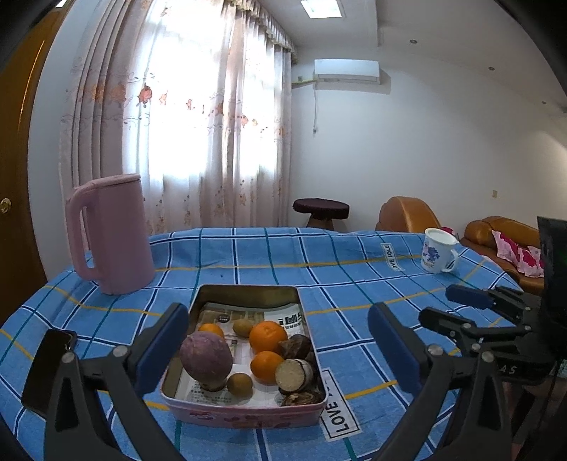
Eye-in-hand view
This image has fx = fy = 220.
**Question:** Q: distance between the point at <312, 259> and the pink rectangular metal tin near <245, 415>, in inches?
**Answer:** 14.9

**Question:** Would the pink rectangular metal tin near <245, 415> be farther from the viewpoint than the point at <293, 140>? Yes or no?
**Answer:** no

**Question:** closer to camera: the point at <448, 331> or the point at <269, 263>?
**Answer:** point at <448, 331>

